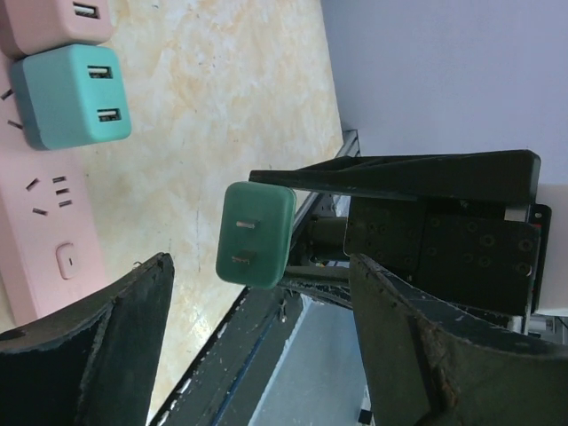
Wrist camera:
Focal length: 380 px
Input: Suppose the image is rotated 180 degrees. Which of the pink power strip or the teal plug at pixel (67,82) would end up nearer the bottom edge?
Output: The teal plug
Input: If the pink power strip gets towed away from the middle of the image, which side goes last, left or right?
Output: Right
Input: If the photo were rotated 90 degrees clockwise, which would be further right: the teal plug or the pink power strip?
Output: The teal plug
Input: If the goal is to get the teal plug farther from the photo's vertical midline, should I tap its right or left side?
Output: Right
